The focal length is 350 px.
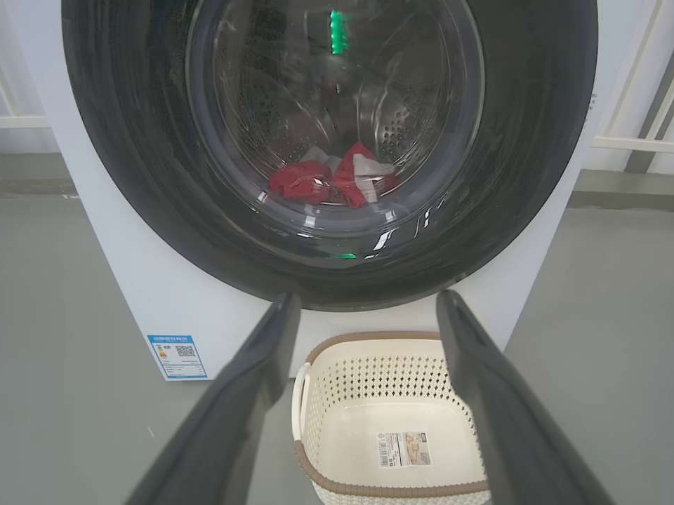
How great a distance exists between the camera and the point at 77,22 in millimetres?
280

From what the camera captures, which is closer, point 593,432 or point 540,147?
point 540,147

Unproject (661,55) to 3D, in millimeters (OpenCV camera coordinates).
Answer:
(1170, -717, 1069)

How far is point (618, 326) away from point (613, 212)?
66.4 cm

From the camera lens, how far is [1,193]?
1135 mm

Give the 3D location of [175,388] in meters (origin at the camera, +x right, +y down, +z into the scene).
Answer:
(-0.281, 0.239, 0.624)

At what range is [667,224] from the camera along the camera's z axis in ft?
3.542

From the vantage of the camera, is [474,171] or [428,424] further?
[428,424]

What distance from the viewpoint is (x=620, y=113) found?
3.877 ft

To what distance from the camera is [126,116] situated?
339 millimetres

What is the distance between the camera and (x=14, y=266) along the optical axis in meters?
0.910

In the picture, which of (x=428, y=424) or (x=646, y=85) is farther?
(x=646, y=85)

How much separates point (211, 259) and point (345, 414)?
0.335 metres

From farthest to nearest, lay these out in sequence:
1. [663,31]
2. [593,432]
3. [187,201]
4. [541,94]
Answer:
[663,31], [593,432], [187,201], [541,94]

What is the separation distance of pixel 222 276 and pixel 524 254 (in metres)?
0.404

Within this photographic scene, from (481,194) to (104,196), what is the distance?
0.438 meters

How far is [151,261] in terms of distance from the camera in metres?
0.472

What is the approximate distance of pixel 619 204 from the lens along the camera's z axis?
1.178m

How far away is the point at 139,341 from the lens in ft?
2.318

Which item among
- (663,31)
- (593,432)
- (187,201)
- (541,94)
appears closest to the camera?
(541,94)

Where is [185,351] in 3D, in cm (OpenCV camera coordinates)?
(-24.4, 16.0, 57.9)

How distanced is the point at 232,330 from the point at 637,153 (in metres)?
1.667

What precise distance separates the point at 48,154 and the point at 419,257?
133.4 centimetres
